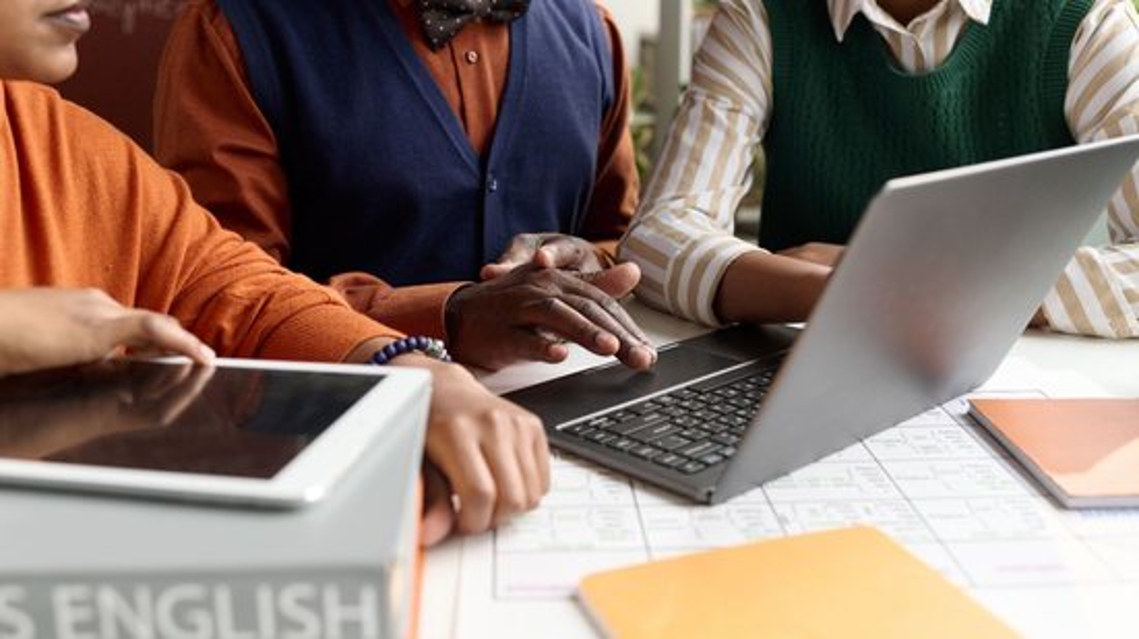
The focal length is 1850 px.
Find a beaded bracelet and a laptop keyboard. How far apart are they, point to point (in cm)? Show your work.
Beaded bracelet: pixel (412, 346), depth: about 119.6 cm
Laptop keyboard: pixel (683, 420), depth: about 115.7 cm
Gap in the image plane: about 17.9 cm
Depth gap = 119.6 - 115.7 = 3.9 cm
Total distance = sqrt(gap in the image plane^2 + depth gap^2) = sqrt(17.9^2 + 3.9^2) = 18.3 cm
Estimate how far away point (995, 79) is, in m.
1.61
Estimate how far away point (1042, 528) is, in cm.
104.0
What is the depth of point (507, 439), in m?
1.04
